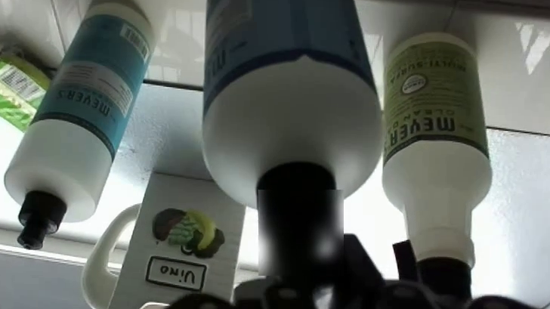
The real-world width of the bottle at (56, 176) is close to 58 mm.
